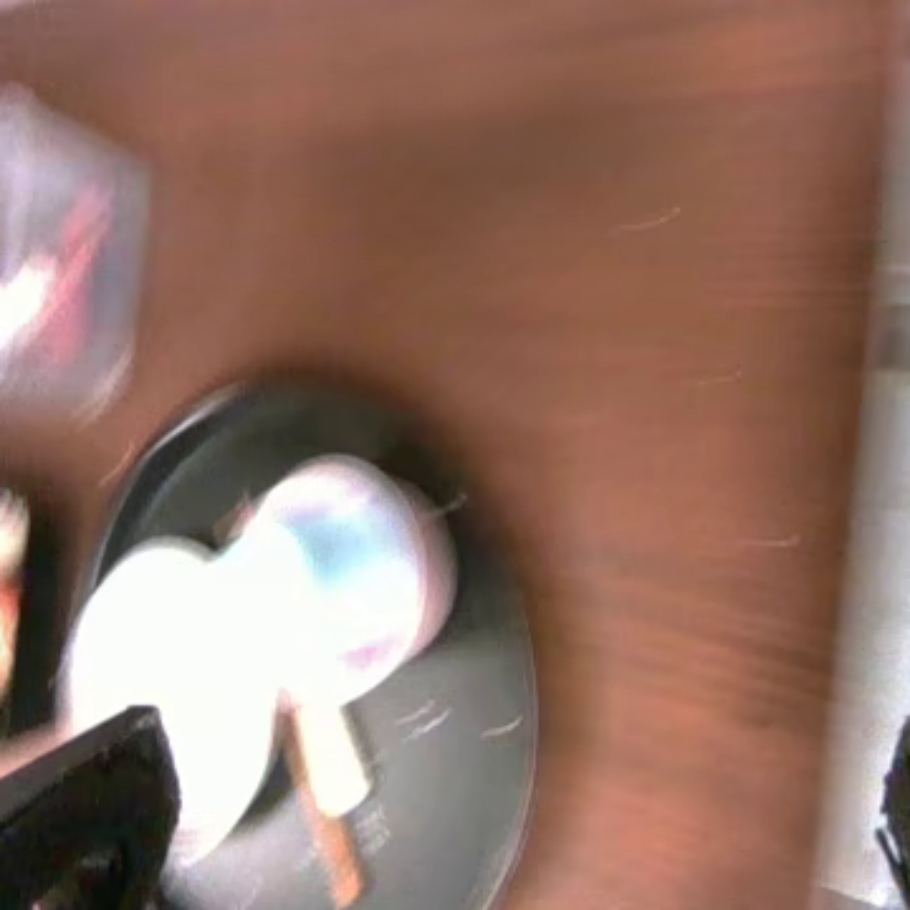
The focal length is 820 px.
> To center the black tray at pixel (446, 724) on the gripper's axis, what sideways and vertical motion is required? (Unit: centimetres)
left: 4.7 centimetres, down: 24.0 centimetres
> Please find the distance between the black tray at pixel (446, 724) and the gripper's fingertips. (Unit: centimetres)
35.9 centimetres
